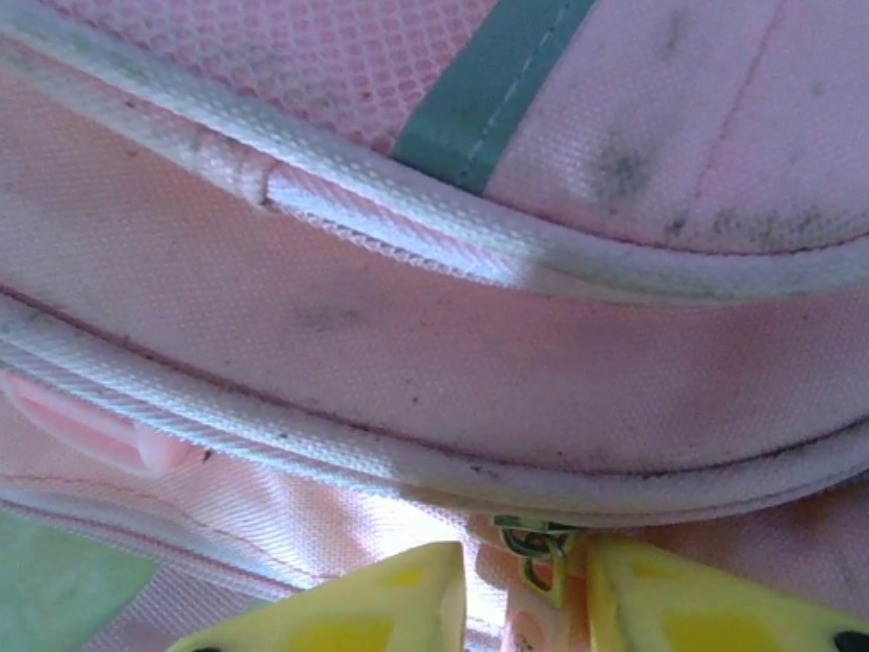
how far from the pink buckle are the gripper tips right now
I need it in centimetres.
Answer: I'd put it at 7.2 centimeters.
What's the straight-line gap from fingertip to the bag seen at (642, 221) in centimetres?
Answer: I estimate 5.3 centimeters.
